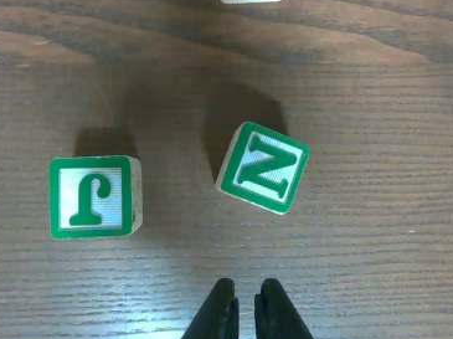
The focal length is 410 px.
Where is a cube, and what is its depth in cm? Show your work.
Pixel: (267, 158)
Edges: (228, 153), (299, 181)
Span in the image = √((299 - 228)² + (181 - 153)²) = 76 px
Real span ≈ 3.0 cm
Depth = focal length · real span / span in the image = 410 · 3.0 / 76 = 16.2 cm
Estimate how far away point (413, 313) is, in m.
0.194
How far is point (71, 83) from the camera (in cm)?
18.0
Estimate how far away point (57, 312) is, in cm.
17.5
